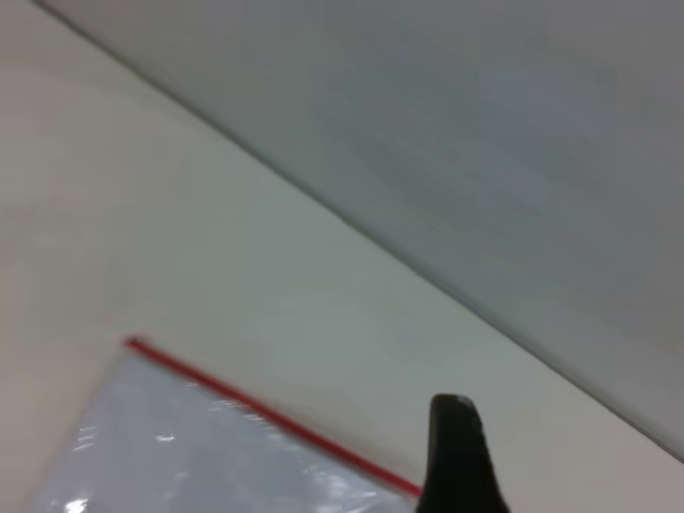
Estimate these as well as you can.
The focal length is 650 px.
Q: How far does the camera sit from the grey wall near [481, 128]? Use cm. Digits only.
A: 49.6
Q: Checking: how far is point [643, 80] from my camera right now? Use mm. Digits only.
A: 383
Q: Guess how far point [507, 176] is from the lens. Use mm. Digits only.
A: 518
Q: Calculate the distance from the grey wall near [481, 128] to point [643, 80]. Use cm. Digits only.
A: 13.2
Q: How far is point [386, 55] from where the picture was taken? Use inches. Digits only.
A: 19.8
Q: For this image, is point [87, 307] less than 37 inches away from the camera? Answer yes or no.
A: Yes.
